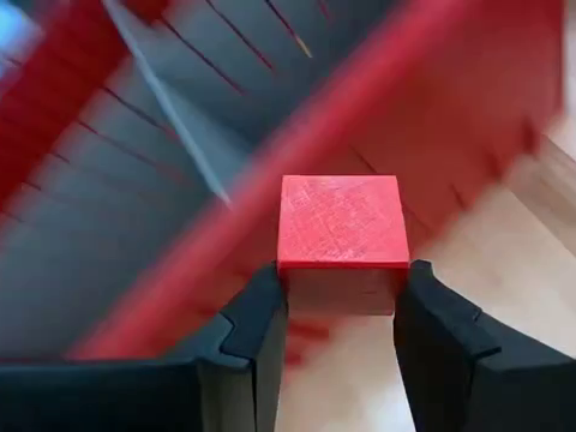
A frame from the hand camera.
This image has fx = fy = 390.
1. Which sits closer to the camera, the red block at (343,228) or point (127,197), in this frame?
the red block at (343,228)
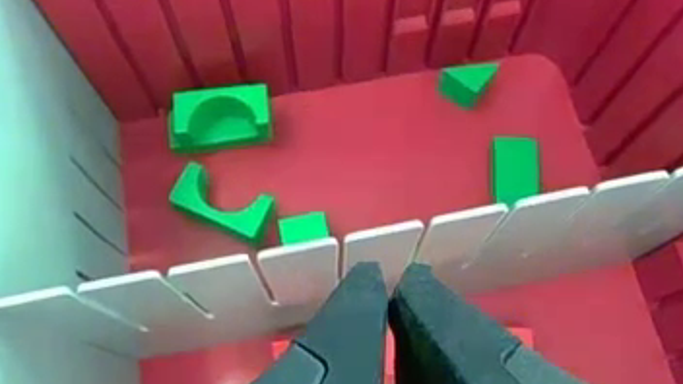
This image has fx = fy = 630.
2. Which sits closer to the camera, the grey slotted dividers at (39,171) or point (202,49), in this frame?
the grey slotted dividers at (39,171)
